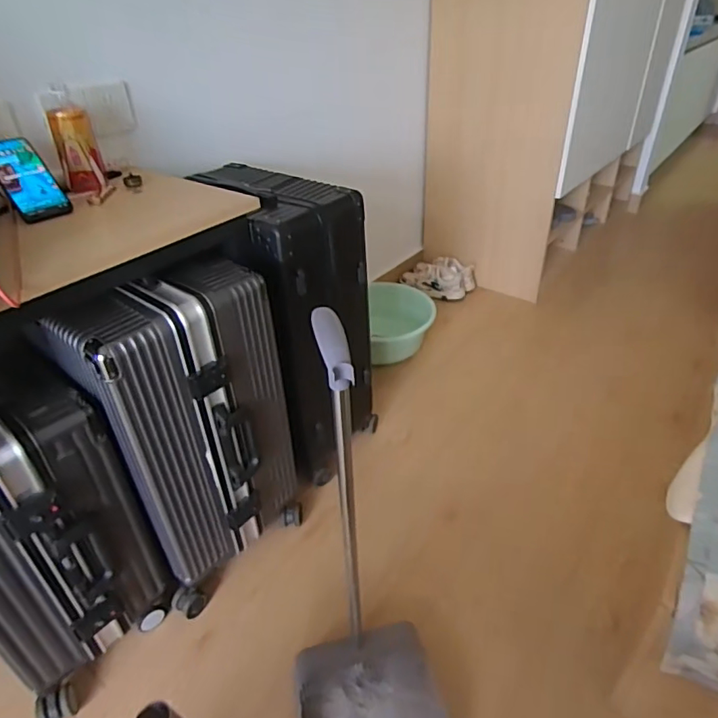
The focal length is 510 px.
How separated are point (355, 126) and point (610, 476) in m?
1.360

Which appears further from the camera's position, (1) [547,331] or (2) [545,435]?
(1) [547,331]

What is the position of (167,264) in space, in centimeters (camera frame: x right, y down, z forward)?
(-30.4, -15.1, 81.2)

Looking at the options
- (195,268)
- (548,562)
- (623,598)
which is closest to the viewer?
(195,268)

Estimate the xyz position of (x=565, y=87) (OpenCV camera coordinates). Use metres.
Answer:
(0.631, -0.831, 1.528)

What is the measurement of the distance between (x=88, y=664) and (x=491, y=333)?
4.864ft

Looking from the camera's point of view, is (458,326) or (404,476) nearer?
(404,476)

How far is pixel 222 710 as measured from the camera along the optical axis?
2.971 feet

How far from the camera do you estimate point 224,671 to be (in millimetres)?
960

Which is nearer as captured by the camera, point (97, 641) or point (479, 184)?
point (97, 641)

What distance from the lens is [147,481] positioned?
0.843 metres

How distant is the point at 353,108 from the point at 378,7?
0.304 m

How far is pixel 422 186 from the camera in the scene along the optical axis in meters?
1.962

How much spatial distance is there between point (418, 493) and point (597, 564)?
0.412m

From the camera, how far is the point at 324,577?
3.504 feet

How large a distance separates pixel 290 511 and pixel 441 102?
57.20 inches

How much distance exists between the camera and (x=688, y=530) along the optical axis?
76.9 centimetres

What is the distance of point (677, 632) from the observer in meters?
0.710

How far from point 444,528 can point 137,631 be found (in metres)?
0.657

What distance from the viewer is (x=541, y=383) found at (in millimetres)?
1697

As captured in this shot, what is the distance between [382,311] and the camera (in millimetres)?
1754

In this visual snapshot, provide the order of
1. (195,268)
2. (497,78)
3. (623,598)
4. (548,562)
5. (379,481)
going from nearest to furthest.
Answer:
(195,268), (623,598), (548,562), (379,481), (497,78)

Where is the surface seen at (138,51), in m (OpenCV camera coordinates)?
(-0.511, -0.714, 1.168)
